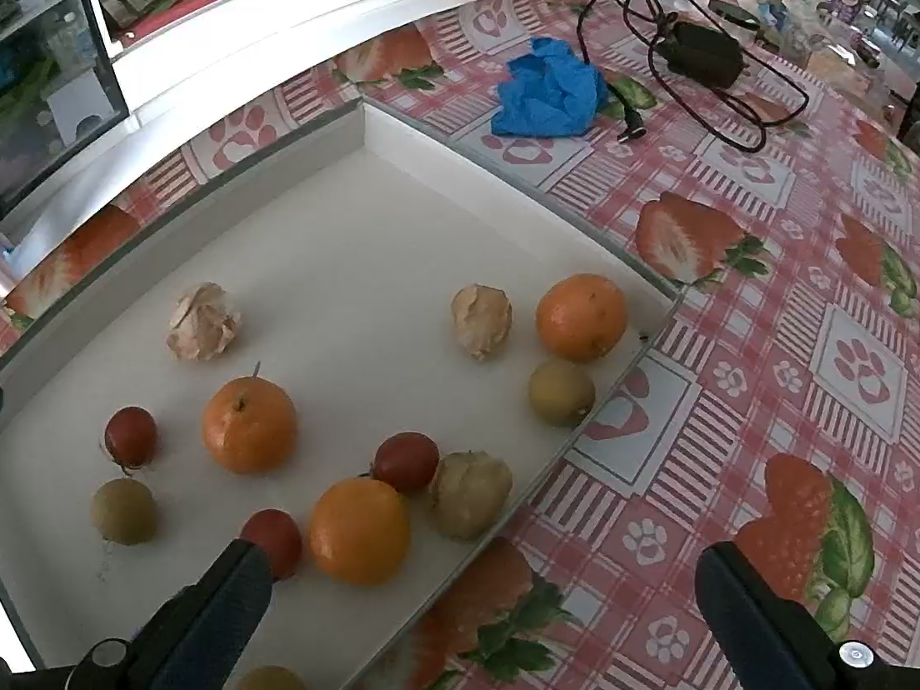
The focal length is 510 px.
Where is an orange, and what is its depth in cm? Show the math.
Position in the image: (358, 542)
Endpoints: (308, 531), (409, 531)
Span in pixels = 409 - 308 = 101 px
Actual span ≈ 3.3 cm
Distance from the camera = focal length * actual span / span in pixels = 510 * 3.3 / 101 = 16.7 cm
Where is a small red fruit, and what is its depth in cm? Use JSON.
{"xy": [270, 527], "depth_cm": 16.1}
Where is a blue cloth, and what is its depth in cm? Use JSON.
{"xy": [552, 95], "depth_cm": 31.3}
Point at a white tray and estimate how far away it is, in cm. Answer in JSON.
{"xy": [340, 246], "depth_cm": 24.1}
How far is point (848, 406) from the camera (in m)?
0.232
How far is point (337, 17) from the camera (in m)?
1.386
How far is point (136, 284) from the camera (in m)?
0.211
